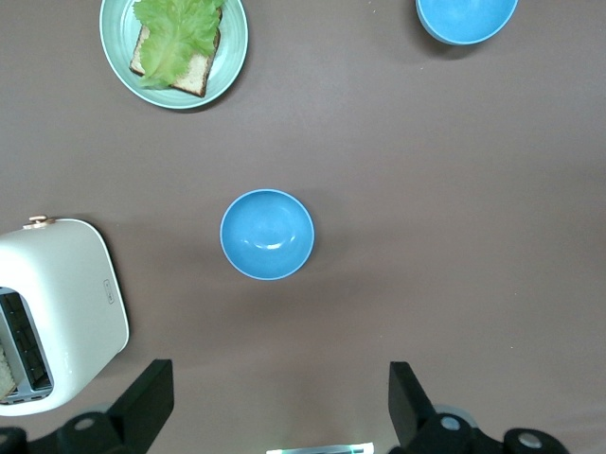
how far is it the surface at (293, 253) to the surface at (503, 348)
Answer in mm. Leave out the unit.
406
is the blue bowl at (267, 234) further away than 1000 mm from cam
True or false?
False
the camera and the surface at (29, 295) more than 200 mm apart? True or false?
True
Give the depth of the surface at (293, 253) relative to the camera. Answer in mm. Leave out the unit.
565
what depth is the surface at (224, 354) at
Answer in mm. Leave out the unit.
624
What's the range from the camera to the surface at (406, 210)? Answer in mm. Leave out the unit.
579
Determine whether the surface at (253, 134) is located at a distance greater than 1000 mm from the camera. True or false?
False
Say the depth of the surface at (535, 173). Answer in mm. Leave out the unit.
571
